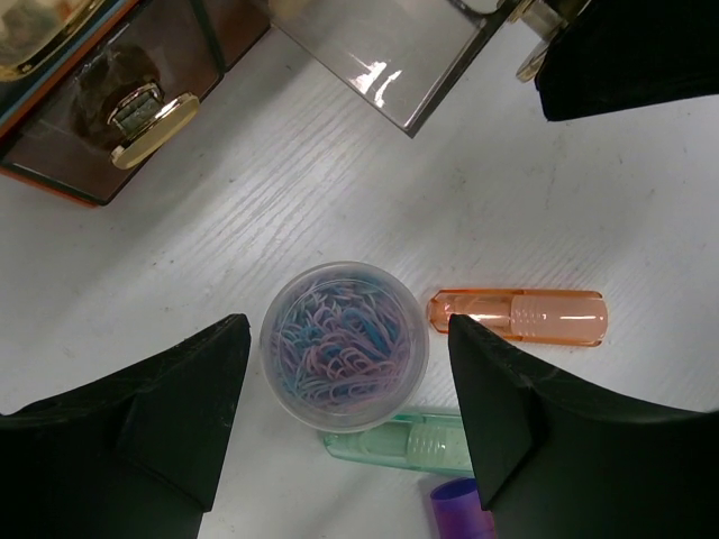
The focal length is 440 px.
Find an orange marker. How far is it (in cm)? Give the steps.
Pixel: (547, 317)
Edge pixels: (427, 312), (606, 319)
Size in the image = sqrt((606 - 427)**2 + (319 - 312)**2) = 179 px
Real size ~ 8.5 cm
Depth = focal length * real size / size in the image = 440 * 8.5 / 179 = 20.9 cm
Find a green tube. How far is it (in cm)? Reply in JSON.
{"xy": [422, 442], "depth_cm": 19.4}
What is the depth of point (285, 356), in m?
0.155
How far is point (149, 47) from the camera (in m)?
0.143
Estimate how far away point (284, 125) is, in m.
0.205
